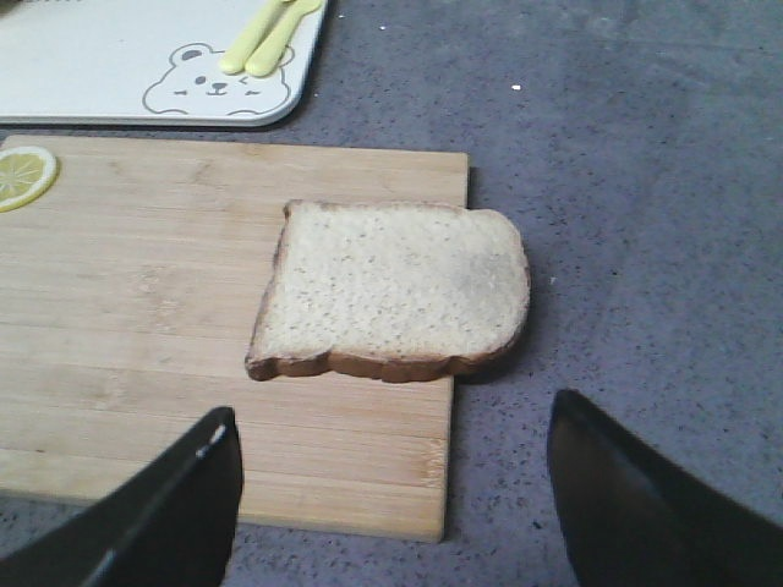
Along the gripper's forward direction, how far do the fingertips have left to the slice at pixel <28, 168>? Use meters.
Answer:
0.304 m or so.
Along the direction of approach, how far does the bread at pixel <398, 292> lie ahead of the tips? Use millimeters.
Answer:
192 mm in the pointing direction.
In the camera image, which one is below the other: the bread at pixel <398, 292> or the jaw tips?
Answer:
In the camera image, the jaw tips are below the bread at pixel <398, 292>.
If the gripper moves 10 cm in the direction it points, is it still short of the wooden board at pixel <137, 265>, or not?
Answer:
Yes.
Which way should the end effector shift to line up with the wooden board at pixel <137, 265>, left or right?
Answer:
Left, judging by the image.
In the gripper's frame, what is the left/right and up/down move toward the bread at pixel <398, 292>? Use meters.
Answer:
To center the bread at pixel <398, 292> on the tool axis, the gripper moves 0.001 m right and 0.045 m down.
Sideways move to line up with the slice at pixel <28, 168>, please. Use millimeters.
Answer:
That's 244 mm left.
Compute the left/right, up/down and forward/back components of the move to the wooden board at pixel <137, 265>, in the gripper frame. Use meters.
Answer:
It's 0.151 m left, 0.046 m down and 0.236 m forward in the gripper's frame.
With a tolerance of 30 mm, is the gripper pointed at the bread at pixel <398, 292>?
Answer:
No.
